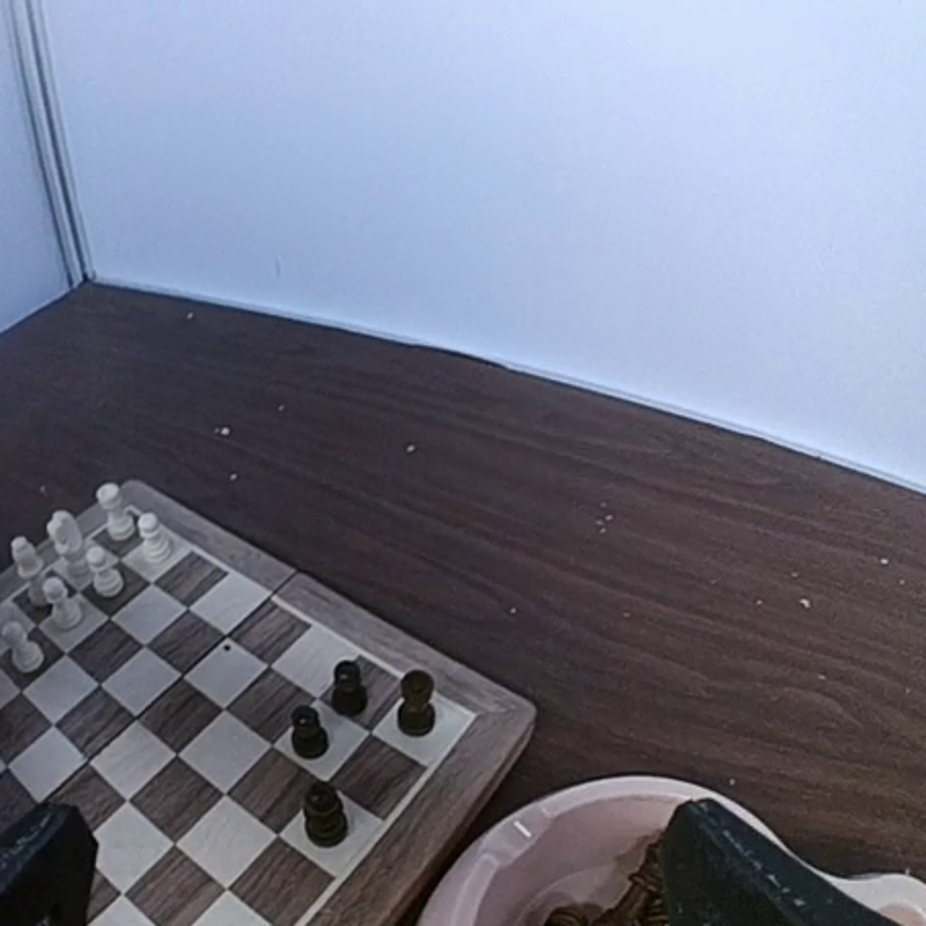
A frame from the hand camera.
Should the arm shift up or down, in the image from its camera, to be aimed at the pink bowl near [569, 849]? down
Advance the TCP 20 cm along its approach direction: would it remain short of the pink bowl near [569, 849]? nope
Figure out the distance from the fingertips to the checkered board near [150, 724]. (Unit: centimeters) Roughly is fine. about 23 cm
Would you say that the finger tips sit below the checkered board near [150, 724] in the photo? yep
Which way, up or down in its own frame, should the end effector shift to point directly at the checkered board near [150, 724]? down
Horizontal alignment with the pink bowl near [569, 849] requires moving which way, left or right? right
